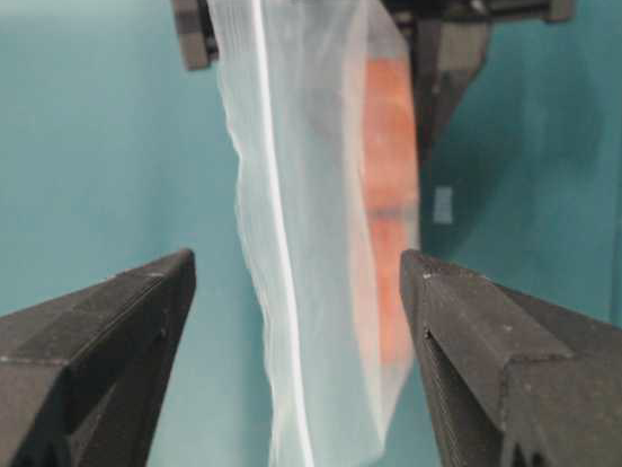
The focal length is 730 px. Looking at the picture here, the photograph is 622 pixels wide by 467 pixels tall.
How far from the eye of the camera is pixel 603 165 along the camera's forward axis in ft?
1.206

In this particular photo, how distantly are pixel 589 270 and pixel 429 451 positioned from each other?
12.7 centimetres

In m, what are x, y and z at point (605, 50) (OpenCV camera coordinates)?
(0.144, -0.090, 0.361)

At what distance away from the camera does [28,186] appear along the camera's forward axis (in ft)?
1.327

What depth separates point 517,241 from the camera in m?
0.376

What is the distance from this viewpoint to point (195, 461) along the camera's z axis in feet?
1.349

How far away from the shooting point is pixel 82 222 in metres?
0.403

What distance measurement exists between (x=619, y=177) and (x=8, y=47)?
1.075 feet

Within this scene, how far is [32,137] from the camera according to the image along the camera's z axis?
1.316ft

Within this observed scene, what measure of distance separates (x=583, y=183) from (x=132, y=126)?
0.236 m

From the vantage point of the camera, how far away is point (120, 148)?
396mm

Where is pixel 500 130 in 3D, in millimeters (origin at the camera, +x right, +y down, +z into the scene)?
(96, -52, 371)

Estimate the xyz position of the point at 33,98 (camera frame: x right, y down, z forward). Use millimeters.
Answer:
(-152, -74, 399)

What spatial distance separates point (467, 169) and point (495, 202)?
0.072ft

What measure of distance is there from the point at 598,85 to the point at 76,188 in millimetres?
278

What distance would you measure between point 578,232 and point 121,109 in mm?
247

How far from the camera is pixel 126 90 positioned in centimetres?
39.2

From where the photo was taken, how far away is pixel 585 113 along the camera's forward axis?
366 millimetres
